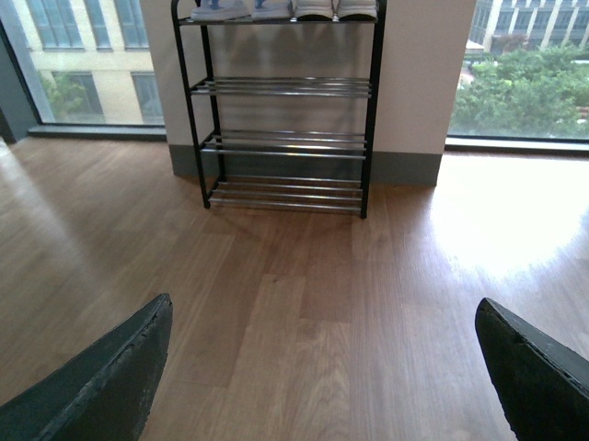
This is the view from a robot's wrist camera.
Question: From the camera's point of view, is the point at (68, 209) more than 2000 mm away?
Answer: No

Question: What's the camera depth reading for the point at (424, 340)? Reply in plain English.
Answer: From the viewpoint of this photo, the point at (424, 340) is 716 mm away.

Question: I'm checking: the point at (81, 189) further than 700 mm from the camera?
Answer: Yes

